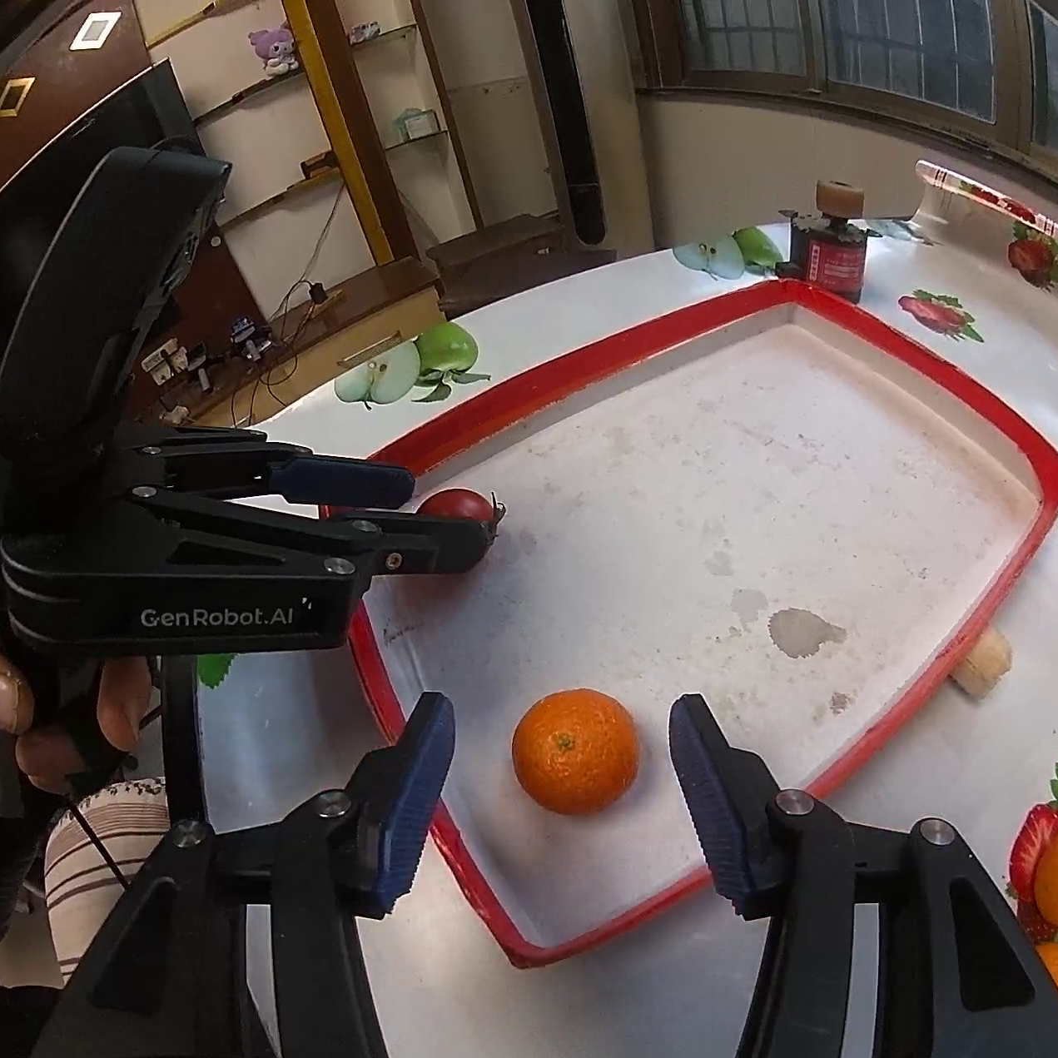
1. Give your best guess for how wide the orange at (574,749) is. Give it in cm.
3.5
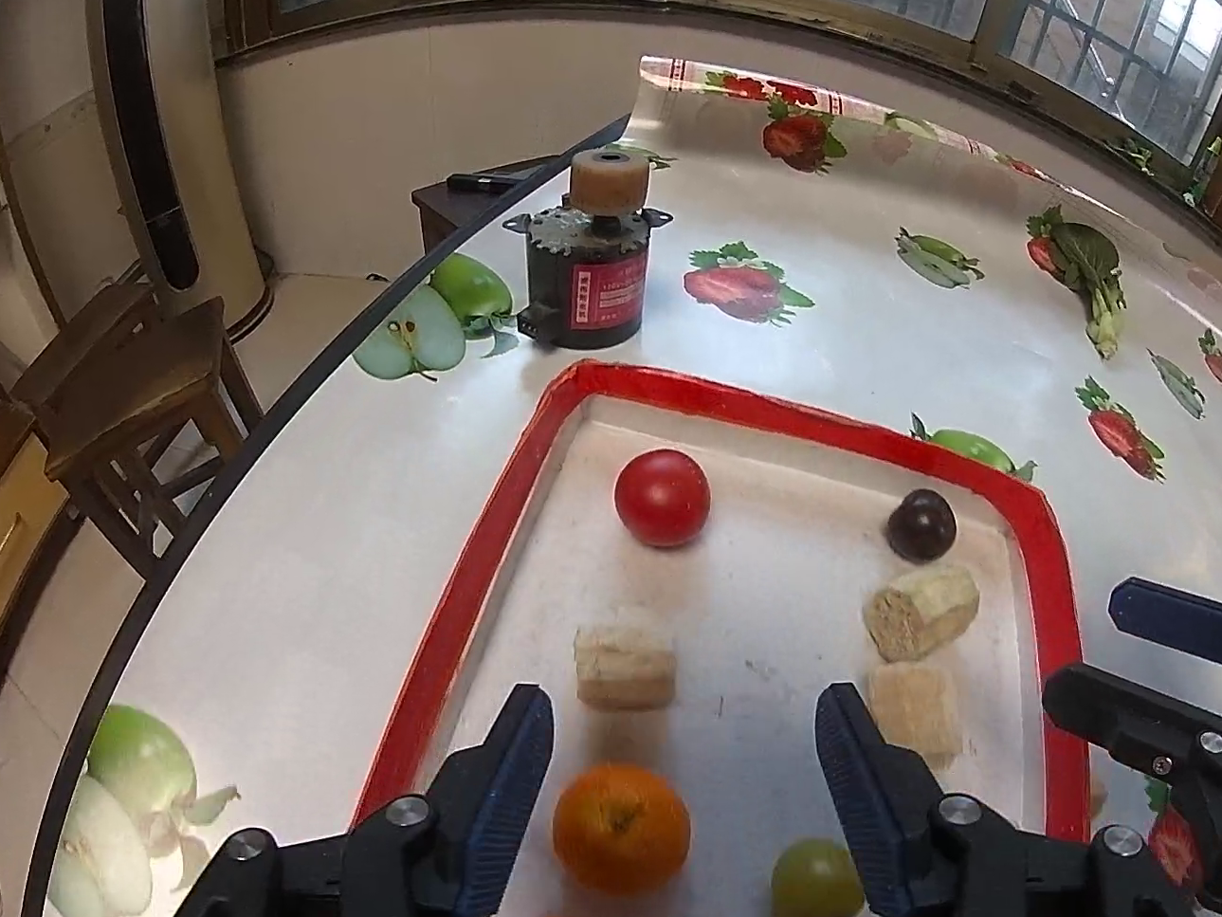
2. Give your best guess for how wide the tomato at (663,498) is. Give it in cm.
3.2
